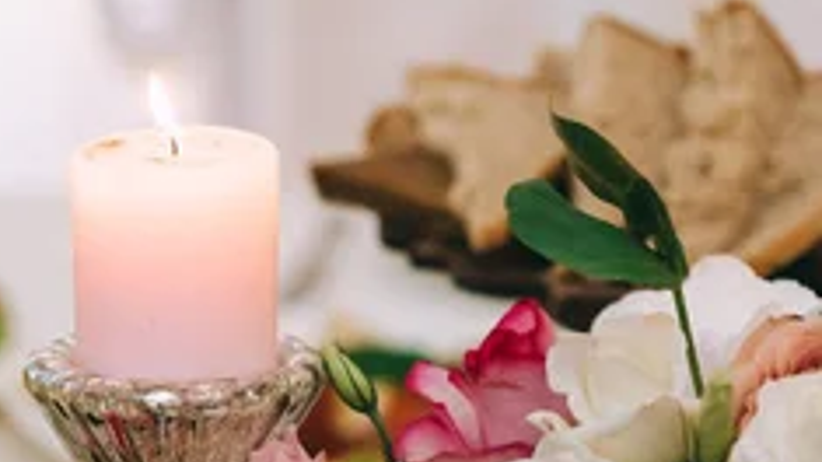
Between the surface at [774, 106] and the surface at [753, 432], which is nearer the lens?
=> the surface at [753, 432]
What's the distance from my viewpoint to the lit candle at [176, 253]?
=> 113.3 centimeters
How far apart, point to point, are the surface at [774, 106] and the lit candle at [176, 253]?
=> 54.6 centimeters
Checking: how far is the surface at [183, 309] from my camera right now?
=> 113.9 centimeters
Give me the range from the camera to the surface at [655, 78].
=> 165.0 centimeters
